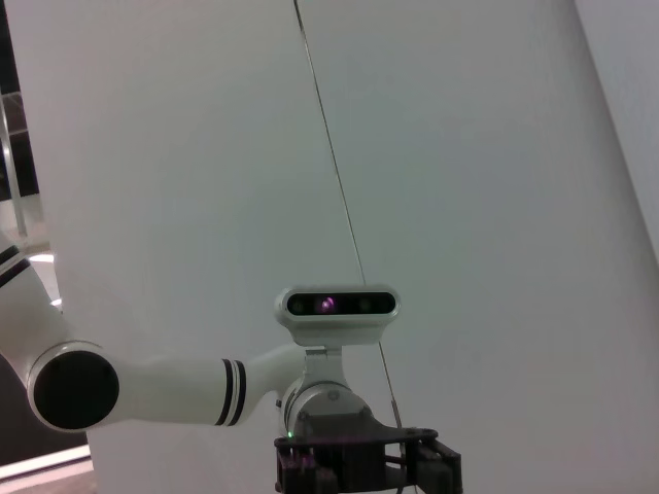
### Camera distance of the spot at 239,309, in mm?
751

### How far off is the spot at 365,61 from whoever took this picture, in mm?
797

### Is the camera more than 2000 mm away from the spot at 293,211?
No.

### Tell me the distance between the spot at 21,63 and the spot at 533,404. [mm]
760

### How much distance separates the camera from the spot at 533,404, in mm?
755

### Looking at this photo, what's the depth of the spot at 21,63, in mm?
788

### Measure the straight-line distance from the spot at 365,61 to the spot at 239,309. [mm]
351

### Quick sanity check: the spot at 414,353 more than 500 mm out from the camera?
Yes.

